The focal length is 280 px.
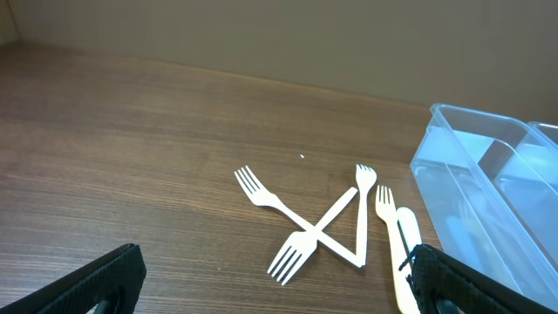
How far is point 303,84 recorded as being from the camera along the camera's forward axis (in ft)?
2.01

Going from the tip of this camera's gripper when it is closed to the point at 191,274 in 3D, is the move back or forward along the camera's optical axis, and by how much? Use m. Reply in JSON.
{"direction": "forward", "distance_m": 0.151}

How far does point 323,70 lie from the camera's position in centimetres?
59.2

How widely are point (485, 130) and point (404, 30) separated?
253 mm

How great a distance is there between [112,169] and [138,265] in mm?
282

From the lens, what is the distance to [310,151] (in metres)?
0.42

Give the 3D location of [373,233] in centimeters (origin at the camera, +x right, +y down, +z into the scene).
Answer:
(10.5, 8.4, 31.5)

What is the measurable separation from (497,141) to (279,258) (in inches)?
14.04

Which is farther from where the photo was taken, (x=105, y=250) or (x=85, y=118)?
(x=85, y=118)

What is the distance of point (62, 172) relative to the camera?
31.5 cm

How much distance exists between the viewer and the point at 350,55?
0.57m

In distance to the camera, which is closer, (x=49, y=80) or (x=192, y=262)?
(x=192, y=262)

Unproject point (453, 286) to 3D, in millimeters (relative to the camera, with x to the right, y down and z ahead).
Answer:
(46, 34, 73)

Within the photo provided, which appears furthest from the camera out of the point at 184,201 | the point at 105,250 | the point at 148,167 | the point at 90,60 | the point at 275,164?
the point at 90,60

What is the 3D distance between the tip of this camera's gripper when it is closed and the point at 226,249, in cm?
19.1

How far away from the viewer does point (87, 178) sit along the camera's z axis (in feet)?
1.03

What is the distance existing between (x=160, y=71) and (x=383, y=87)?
460mm

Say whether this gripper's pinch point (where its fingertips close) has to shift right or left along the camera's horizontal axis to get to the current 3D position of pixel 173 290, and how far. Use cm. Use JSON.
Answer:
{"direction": "left", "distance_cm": 8.7}

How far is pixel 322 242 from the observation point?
29.4cm

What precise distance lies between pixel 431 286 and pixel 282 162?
1.021ft

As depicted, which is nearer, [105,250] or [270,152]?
[105,250]

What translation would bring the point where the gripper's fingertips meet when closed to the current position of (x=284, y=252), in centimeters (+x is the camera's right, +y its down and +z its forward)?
(0.6, 5.7, 17.4)

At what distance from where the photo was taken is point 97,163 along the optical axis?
33.5 centimetres

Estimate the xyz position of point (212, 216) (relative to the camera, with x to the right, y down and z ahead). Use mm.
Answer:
(-71, 62, 299)

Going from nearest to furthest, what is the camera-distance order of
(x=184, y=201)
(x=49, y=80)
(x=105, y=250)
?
(x=105, y=250)
(x=184, y=201)
(x=49, y=80)

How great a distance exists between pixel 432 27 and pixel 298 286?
0.53 m

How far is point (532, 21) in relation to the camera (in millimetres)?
512
